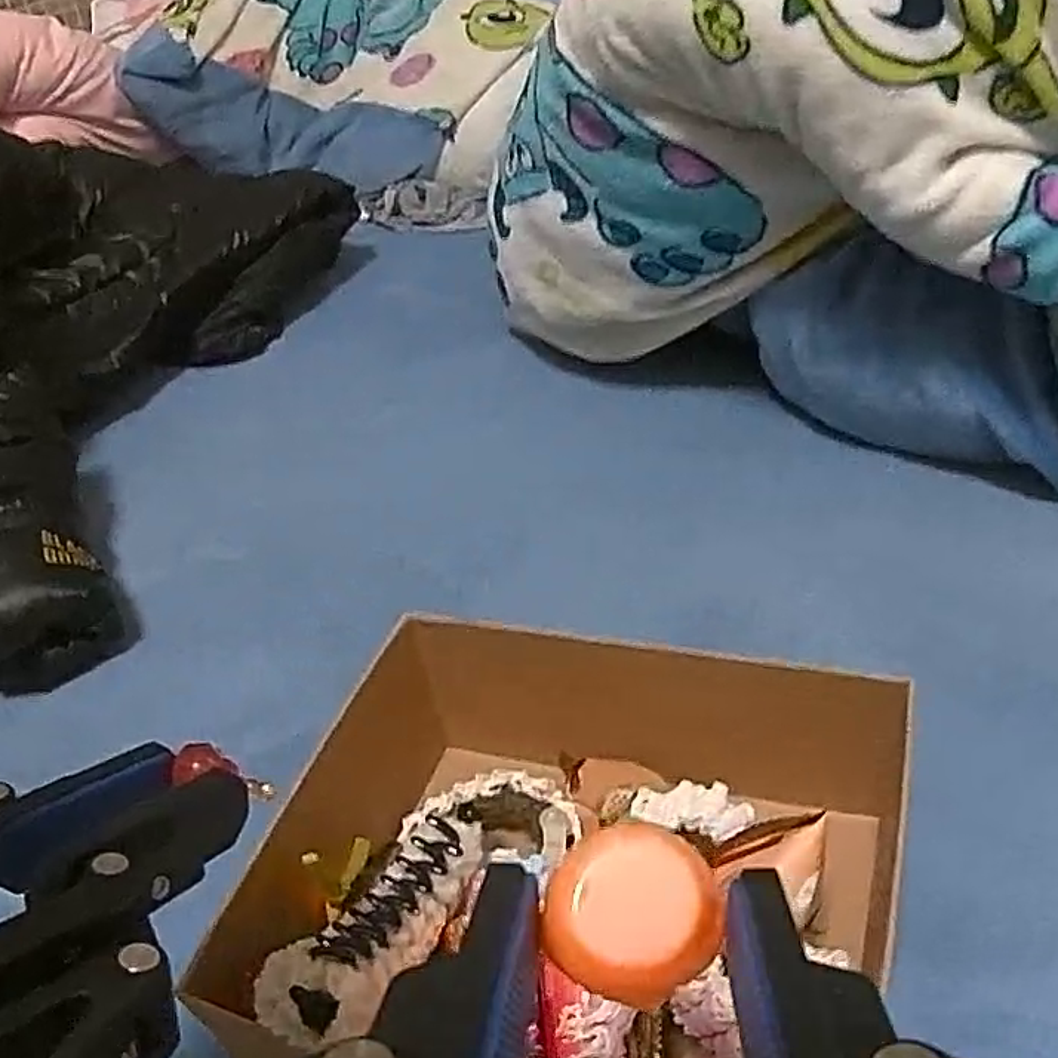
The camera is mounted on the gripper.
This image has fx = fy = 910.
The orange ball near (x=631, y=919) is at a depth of 118 millimetres.
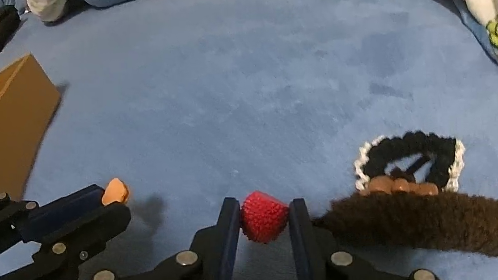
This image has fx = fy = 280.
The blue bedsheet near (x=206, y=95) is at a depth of 239 millimetres.
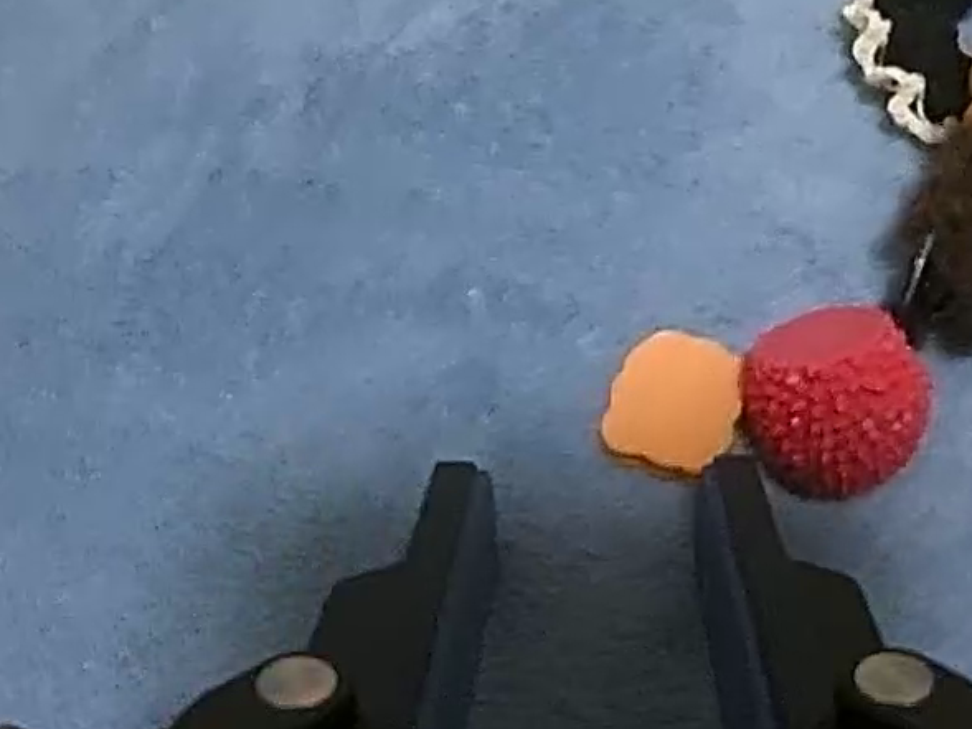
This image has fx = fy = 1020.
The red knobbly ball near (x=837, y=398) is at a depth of 122 millimetres.
